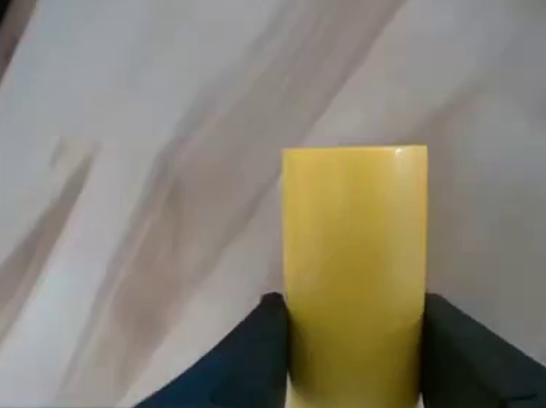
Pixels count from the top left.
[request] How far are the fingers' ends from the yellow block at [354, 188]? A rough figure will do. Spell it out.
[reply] Four centimetres
